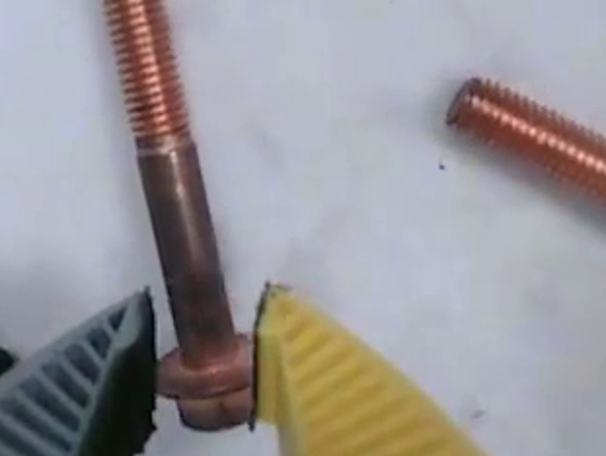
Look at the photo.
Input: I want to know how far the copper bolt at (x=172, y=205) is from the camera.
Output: 5.0 inches
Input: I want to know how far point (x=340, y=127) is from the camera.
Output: 5.1 inches
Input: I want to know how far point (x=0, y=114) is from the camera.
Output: 5.0 inches
